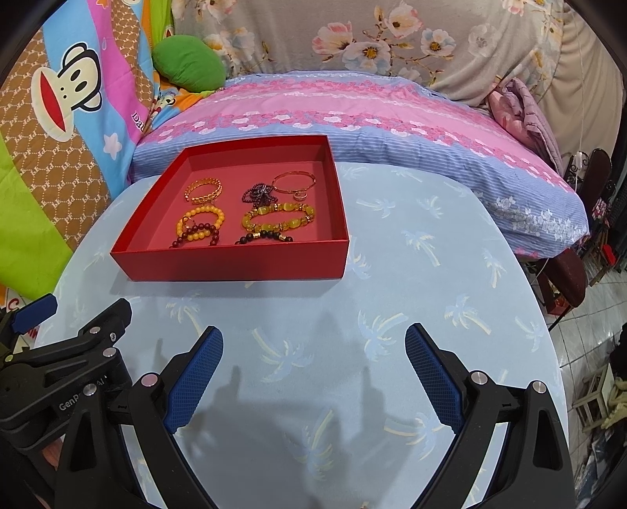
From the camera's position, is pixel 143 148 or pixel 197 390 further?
pixel 143 148

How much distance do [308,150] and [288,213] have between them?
140mm

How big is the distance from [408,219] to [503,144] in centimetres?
62.3

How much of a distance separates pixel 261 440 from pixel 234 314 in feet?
0.358

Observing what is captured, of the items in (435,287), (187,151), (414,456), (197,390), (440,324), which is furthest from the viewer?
(187,151)

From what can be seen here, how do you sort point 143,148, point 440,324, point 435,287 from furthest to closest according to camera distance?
point 143,148, point 435,287, point 440,324

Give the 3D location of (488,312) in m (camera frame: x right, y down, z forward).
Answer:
(0.177, 0.050, 0.199)

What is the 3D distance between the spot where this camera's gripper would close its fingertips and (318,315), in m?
0.074

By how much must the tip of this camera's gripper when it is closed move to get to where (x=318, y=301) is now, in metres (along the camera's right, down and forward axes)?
(0.002, -0.003, 0.083)

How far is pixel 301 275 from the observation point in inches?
8.69

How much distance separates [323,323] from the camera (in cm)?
19.8

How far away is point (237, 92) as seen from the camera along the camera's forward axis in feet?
2.144

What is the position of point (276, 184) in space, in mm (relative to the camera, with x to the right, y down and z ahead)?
(-54, -112, 329)

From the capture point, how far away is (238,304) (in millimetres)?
209

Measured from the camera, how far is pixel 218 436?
136 millimetres

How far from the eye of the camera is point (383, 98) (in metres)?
0.625

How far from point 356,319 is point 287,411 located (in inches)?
3.73

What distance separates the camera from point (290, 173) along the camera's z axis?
34.7cm

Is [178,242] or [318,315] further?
[178,242]

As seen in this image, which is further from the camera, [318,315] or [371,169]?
[371,169]

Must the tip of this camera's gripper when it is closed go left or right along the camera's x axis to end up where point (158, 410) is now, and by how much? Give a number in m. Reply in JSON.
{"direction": "left", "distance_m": 0.046}

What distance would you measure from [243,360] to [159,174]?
0.455 m

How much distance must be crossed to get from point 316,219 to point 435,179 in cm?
23.6

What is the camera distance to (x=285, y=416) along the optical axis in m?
0.150

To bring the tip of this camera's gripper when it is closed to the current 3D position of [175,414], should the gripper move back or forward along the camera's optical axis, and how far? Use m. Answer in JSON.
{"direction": "back", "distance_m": 0.074}

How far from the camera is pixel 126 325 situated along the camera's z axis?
0.394 feet

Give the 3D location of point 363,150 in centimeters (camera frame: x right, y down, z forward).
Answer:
(8.6, -20.0, 39.2)
